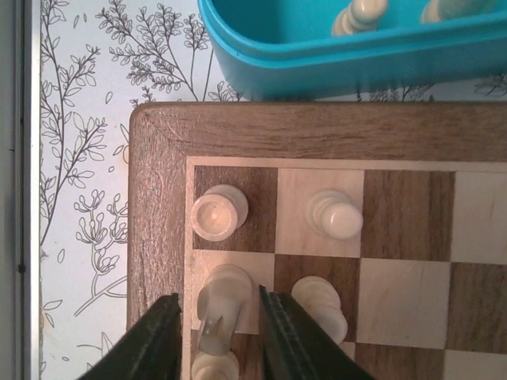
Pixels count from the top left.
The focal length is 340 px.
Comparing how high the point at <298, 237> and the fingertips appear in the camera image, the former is higher.
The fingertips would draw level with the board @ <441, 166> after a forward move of 3.8 cm.
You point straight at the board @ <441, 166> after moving 7.2 cm right and 3.0 cm up.
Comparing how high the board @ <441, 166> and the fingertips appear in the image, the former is higher.
